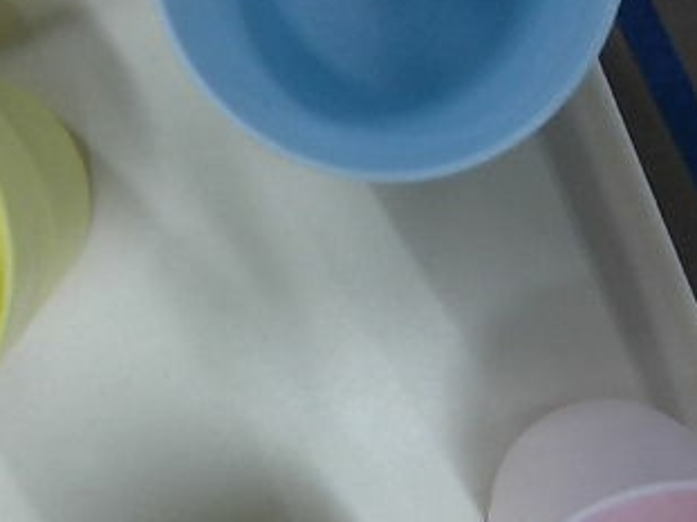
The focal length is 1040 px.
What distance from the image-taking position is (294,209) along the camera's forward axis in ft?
0.83

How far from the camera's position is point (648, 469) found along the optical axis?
198 mm

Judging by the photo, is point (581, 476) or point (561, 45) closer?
point (561, 45)

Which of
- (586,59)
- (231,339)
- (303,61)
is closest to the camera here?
(586,59)

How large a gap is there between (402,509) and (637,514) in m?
0.06

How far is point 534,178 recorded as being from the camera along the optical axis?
25.0cm

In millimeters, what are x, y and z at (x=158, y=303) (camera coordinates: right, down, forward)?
(-46, 10, 259)

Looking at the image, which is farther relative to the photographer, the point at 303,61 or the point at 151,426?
the point at 151,426

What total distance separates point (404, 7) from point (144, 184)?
0.07 m

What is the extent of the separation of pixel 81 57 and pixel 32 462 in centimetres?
10.0

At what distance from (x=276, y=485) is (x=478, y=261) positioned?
7.6 cm

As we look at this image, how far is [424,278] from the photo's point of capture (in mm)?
255

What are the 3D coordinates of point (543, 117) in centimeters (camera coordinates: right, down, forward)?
(3.2, -2.3, 16.7)

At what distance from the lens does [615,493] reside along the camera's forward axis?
18.7 cm

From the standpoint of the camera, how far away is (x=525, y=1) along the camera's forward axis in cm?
21.6

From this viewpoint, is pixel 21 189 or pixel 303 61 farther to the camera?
pixel 303 61

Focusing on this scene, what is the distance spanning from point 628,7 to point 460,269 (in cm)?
7.6

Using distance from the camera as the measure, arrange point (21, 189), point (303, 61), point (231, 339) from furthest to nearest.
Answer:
1. point (231, 339)
2. point (303, 61)
3. point (21, 189)

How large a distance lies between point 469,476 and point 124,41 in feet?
0.44

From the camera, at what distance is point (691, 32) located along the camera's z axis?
0.24 meters

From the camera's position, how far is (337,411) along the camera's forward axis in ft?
0.86

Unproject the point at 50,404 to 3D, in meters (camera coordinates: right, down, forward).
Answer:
(-0.072, 0.035, 0.264)

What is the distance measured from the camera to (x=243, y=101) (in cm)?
17.9
